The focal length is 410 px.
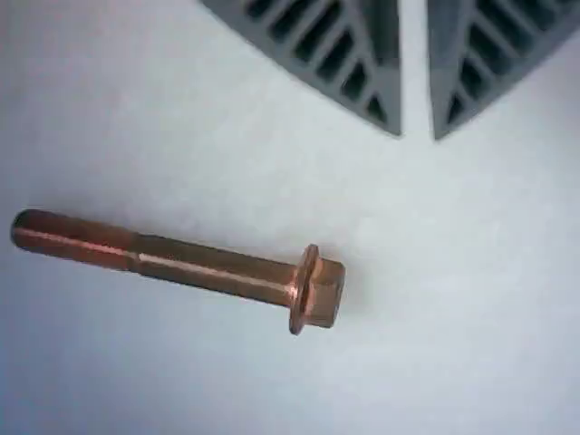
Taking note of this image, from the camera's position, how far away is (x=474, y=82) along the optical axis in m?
0.070

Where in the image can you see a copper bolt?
(180, 268)
